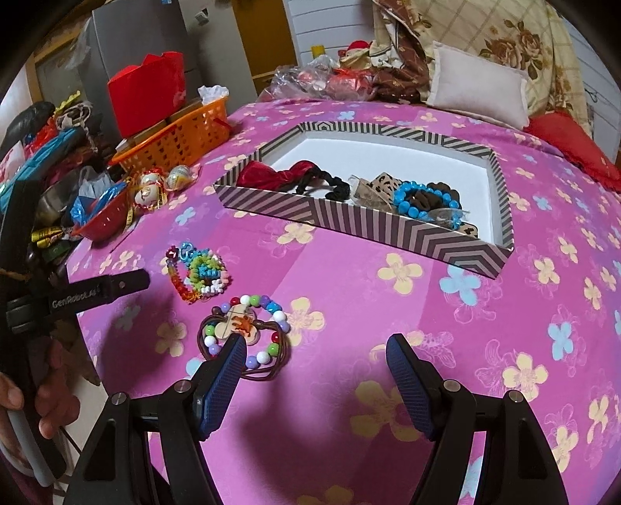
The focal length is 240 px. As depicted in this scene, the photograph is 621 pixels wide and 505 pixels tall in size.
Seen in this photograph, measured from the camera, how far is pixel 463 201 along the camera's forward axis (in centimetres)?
22.5

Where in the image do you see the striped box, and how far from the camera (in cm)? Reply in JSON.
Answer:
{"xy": [388, 229], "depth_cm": 18.7}

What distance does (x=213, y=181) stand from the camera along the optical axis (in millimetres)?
362

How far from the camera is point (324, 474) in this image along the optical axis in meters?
0.105

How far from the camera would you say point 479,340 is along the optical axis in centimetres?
13.7

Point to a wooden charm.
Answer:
(245, 330)

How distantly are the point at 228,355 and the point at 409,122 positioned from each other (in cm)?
55.3

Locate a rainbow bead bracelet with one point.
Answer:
[200, 274]

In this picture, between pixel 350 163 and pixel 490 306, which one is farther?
pixel 350 163

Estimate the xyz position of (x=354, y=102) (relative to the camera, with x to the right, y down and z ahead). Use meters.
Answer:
(0.131, -0.537, 0.591)

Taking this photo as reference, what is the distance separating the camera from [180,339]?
18.1 cm

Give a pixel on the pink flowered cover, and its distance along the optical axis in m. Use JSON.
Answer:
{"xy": [349, 279], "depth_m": 0.190}

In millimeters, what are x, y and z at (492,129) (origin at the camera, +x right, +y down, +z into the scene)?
(423, -344, 364)

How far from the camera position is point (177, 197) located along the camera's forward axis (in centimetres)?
35.9

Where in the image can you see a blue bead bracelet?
[417,202]

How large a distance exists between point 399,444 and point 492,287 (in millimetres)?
142

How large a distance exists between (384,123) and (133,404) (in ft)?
1.849

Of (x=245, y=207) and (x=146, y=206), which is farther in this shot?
(x=146, y=206)

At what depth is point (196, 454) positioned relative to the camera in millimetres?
44

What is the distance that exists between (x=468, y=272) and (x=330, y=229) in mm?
135

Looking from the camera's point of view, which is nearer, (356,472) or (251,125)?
(356,472)

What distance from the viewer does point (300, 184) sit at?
0.256m
